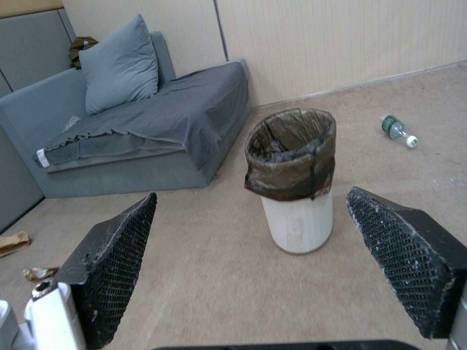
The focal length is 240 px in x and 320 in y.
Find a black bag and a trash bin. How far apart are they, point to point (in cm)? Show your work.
Black bag: at (282, 136), depth ≈ 73.5 cm
Trash bin: at (304, 201), depth ≈ 59.3 cm
Difference across the image ≈ 14.1 cm
Depth difference = 73.5 - 59.3 = 14.2 cm
Total distance = sqrt(difference across the image^2 + depth difference^2) = sqrt(14.1^2 + 14.2^2) = 20.0 cm
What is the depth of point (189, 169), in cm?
107.3
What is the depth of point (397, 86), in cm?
119.6
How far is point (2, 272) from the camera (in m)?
1.050
